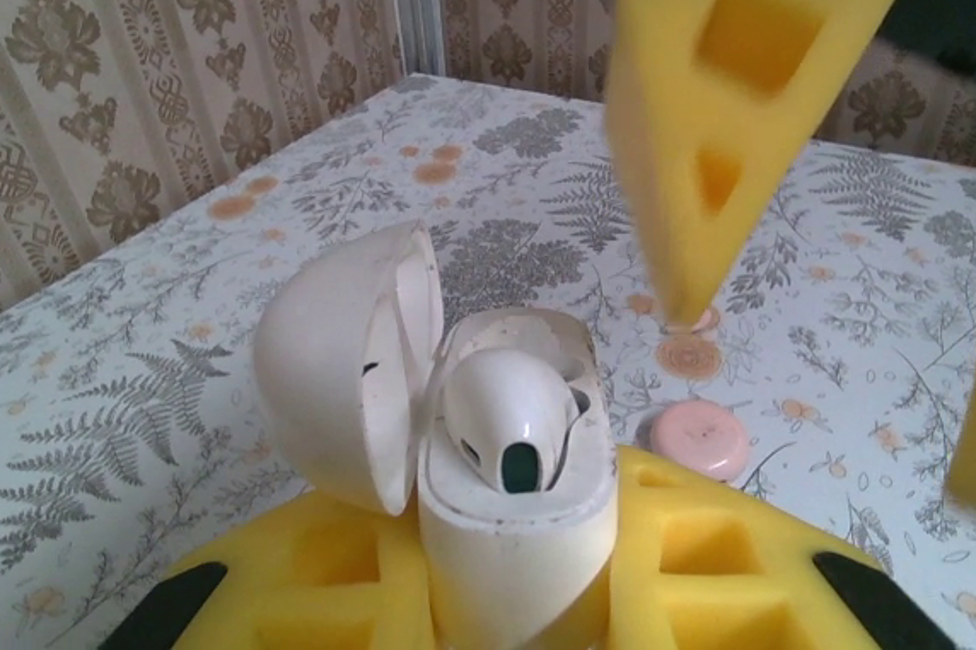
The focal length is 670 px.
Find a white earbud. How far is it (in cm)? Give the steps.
Position in the image: (512, 410)
Edges: (444, 386), (566, 447)
Size in pixels = √((566 − 444)² + (447 − 386)²) = 136 px
Physical size ≈ 1.4 cm
Distance = focal length × physical size ÷ size in pixels = 670 × 1.4 ÷ 136 = 6.9 cm
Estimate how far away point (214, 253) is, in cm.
52.6
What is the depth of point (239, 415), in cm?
38.5
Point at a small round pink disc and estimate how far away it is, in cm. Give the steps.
Position in the image: (698, 435)
Edges: (657, 416), (748, 455)
Size in pixels = √((748 − 657)² + (455 − 416)²) = 99 px
Physical size ≈ 4.8 cm
Distance = focal length × physical size ÷ size in pixels = 670 × 4.8 ÷ 99 = 32.5 cm
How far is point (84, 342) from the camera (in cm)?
44.3
